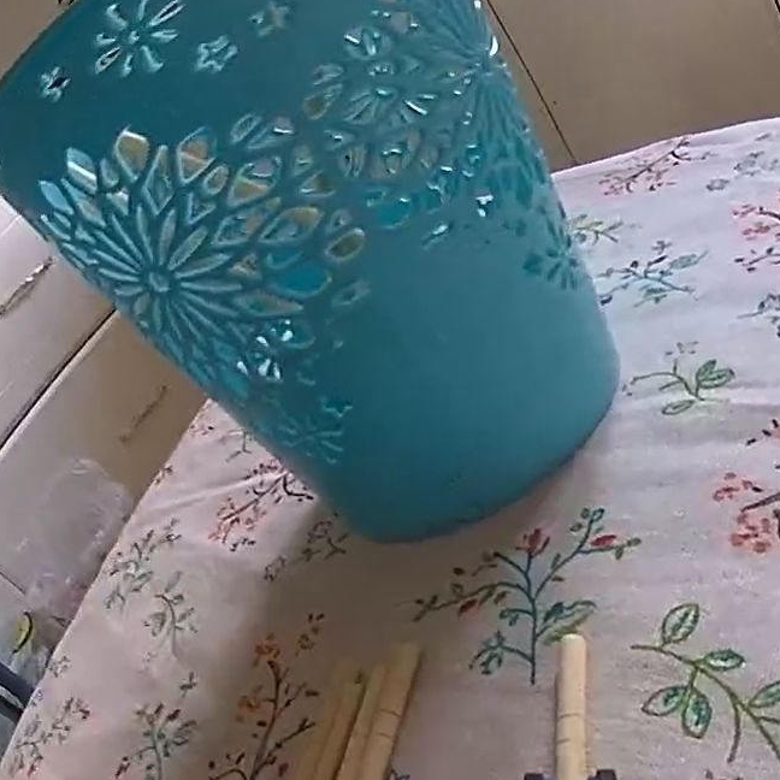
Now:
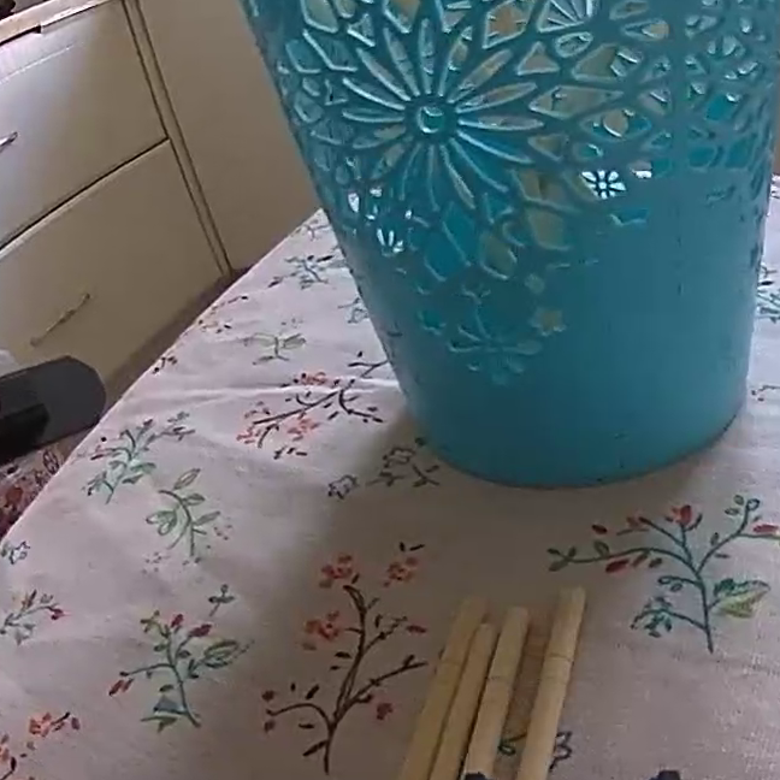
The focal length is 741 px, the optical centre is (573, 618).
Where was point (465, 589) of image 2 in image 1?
[348, 650]
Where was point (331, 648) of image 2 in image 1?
[254, 718]
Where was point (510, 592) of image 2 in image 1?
[381, 648]
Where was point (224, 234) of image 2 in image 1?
hidden
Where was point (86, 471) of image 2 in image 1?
[107, 586]
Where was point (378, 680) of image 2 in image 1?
[281, 743]
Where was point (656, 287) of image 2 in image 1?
[417, 341]
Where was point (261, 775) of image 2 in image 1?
out of view
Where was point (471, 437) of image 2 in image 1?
[345, 508]
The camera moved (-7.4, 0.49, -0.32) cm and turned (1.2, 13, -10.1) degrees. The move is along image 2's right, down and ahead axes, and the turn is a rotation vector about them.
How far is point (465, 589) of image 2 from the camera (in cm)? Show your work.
In image 1: (348, 650)
Lens distortion: too large to triangulate
Estimated depth ~ 17.1 cm
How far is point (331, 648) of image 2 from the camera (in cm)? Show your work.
In image 1: (254, 718)
Lens distortion: too large to triangulate
Estimated depth ~ 16.4 cm
